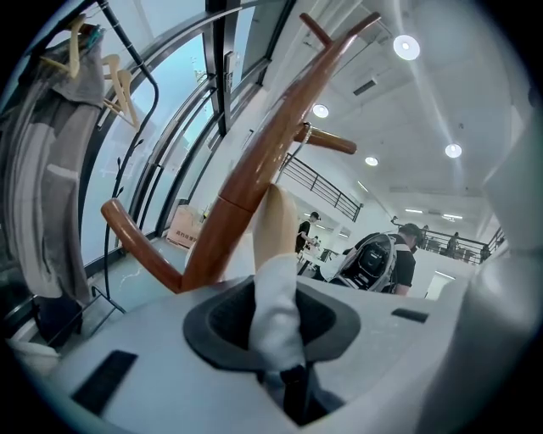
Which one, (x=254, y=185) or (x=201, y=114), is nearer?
(x=254, y=185)

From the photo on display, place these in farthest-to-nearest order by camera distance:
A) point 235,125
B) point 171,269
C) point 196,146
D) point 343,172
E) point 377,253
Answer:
point 343,172, point 235,125, point 196,146, point 377,253, point 171,269

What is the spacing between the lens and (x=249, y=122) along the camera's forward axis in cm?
317.2

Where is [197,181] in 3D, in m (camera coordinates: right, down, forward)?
(-1.736, -0.786, 2.710)

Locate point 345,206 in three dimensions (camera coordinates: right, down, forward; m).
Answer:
(3.628, -0.424, 5.674)

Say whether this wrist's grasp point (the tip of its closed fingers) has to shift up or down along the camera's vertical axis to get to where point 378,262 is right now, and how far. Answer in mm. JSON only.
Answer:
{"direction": "down", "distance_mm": 278}

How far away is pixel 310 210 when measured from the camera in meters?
5.297

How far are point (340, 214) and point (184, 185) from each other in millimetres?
6155

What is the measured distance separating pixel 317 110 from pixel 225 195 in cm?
483.8

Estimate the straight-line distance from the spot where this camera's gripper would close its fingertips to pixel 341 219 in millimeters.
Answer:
6571

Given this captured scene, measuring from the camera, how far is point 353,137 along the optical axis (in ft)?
13.876

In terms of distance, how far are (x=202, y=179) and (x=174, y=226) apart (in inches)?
53.33

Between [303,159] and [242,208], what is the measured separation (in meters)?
5.276

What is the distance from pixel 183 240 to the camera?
1979 millimetres

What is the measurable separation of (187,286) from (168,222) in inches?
105.43

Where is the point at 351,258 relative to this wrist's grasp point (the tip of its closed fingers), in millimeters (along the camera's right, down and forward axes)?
(627, 293, 768)

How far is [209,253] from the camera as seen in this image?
8.8cm

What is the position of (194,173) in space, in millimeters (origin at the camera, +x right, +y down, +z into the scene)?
(-1591, -874, 2359)

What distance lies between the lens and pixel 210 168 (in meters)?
2.774

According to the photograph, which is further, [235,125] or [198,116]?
[235,125]

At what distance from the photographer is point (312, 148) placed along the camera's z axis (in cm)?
478.1

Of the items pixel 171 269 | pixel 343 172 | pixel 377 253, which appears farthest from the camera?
pixel 343 172

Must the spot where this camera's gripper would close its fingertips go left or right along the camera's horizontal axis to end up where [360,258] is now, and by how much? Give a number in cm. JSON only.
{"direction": "right", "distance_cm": 67.9}

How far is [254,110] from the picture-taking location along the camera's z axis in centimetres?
292.7

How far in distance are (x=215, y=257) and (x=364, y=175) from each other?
7.323 metres

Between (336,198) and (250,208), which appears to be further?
(336,198)

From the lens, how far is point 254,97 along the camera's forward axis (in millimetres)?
2744
